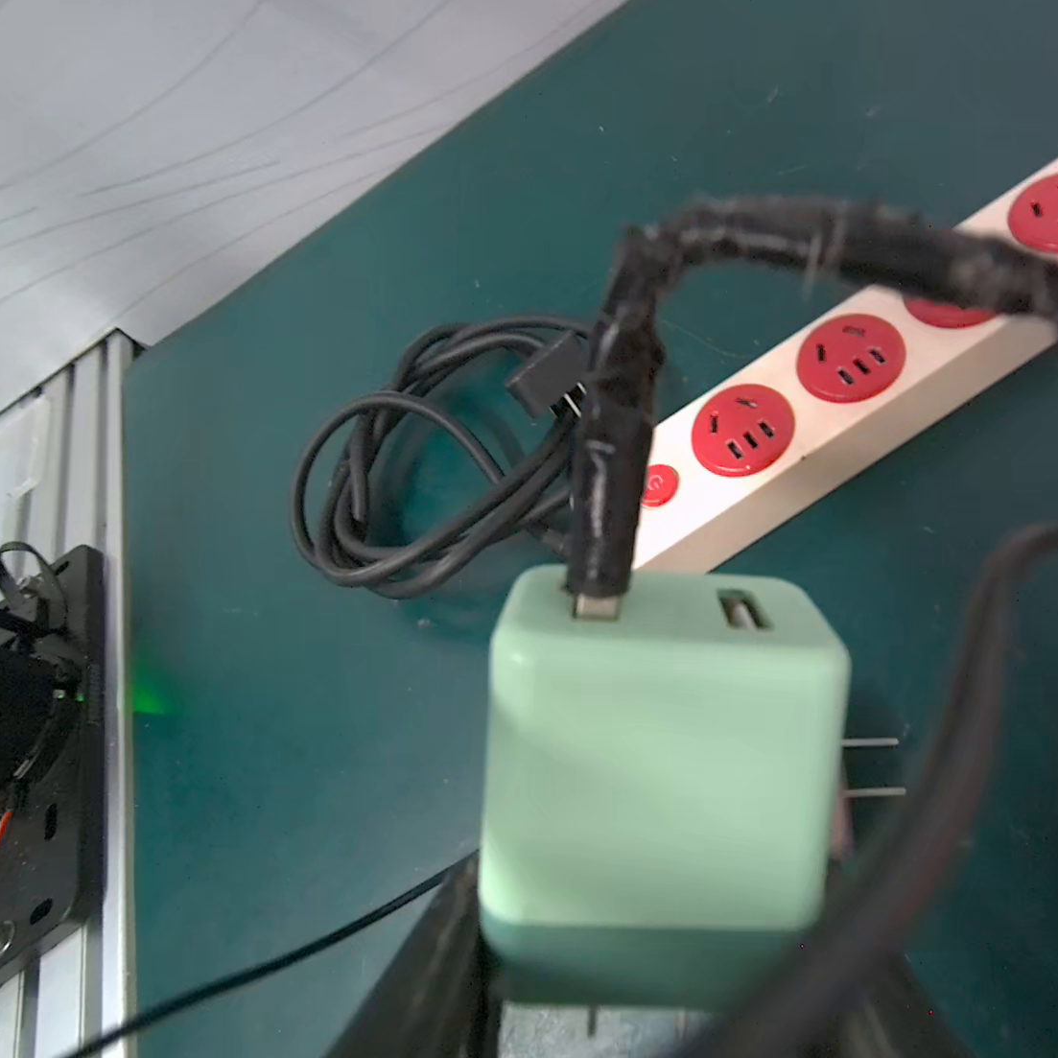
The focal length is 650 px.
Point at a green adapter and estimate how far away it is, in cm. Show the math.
Position in the image: (666, 717)
Endpoints: (486, 780), (836, 799)
Size in the image = √((836 - 486)² + (799 - 780)²) = 351 px
Real size ≈ 4.0 cm
Depth = focal length × real size / size in the image = 650 × 4.0 / 351 = 7.4 cm
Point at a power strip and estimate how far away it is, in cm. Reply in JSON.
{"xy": [883, 365], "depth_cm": 22.8}
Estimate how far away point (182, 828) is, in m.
0.267
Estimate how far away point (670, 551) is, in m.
0.225
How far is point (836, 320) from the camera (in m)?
0.244
